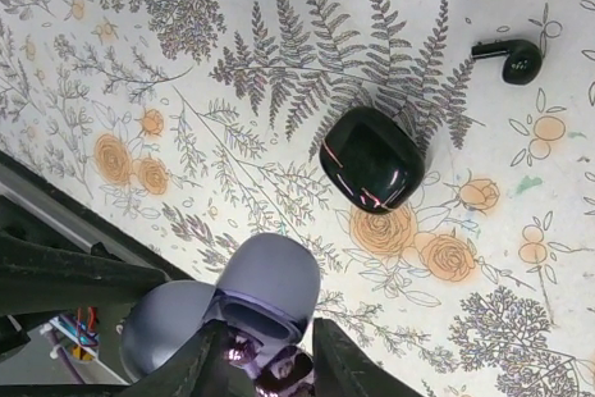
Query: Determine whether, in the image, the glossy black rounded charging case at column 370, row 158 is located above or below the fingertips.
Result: In the image, the glossy black rounded charging case at column 370, row 158 is above the fingertips.
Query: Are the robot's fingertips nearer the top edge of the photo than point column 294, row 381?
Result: Yes.
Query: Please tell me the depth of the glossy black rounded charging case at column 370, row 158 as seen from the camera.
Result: Close to 27.6 centimeters.
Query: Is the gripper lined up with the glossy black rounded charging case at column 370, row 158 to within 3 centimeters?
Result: no
